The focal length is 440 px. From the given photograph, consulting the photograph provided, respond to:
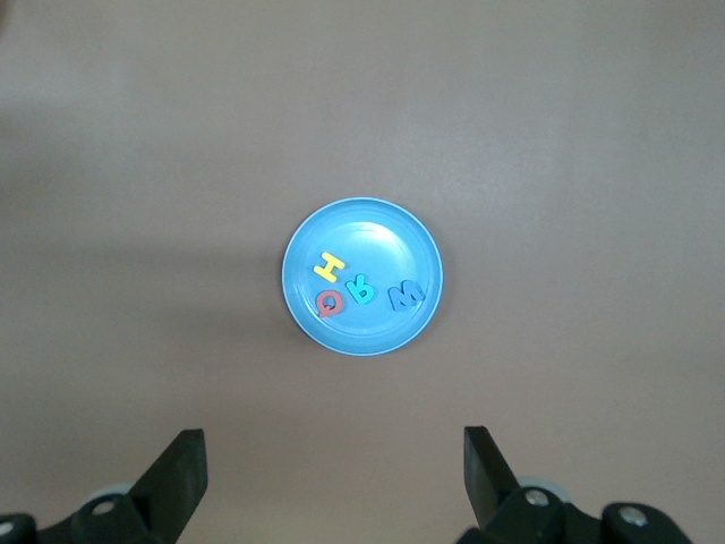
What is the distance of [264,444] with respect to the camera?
600 millimetres

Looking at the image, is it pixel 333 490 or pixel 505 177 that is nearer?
pixel 505 177

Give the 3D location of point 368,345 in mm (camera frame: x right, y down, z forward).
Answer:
(5, 91, 559)

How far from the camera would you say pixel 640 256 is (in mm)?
554

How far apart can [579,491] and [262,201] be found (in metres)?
0.581

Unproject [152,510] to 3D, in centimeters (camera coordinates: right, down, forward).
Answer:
(-5.5, 6.2, 11.3)

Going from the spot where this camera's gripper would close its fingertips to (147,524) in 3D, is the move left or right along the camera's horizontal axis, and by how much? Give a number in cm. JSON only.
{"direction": "left", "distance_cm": 4.4}

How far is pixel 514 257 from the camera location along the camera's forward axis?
0.558 meters

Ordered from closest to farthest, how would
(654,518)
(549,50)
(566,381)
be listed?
(654,518) → (549,50) → (566,381)

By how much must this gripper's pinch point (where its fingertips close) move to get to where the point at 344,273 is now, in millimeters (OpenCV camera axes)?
(-15, -60, 396)

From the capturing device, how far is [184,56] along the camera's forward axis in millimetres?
532

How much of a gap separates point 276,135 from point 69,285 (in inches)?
13.33

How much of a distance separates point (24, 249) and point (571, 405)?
2.466ft

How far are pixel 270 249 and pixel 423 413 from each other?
29.7 cm

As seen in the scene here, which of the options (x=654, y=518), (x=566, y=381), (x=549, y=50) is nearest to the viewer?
(x=654, y=518)

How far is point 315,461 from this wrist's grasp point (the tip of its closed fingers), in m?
0.486

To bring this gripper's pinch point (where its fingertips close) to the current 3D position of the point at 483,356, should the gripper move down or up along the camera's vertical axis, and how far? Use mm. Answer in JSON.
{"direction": "down", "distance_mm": 49}

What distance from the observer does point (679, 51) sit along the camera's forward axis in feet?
1.704

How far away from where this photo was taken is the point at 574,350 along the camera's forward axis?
57.3 cm

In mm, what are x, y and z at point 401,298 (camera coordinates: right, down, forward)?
(46, 32, 560)

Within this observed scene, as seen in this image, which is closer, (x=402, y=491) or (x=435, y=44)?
(x=435, y=44)

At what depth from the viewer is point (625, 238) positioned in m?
0.551

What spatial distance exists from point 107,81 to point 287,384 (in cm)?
44.6

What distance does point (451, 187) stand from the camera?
1.796ft

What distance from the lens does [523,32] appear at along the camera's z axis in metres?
0.520

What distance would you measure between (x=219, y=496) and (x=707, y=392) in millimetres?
680

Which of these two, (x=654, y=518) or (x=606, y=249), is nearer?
(x=654, y=518)
